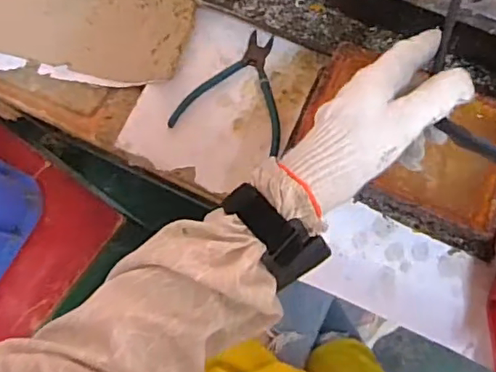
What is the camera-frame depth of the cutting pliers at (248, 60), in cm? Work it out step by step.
Opposite edges: (270, 36), (270, 156)
Actual size across the line of sight: about 13.1 cm
Size in the image = 156 - 36 = 120 px
Focal length: about 550 px
Distance from the camera = focal length * actual size / size in the image = 550 * 13.1 / 120 = 60.0 cm
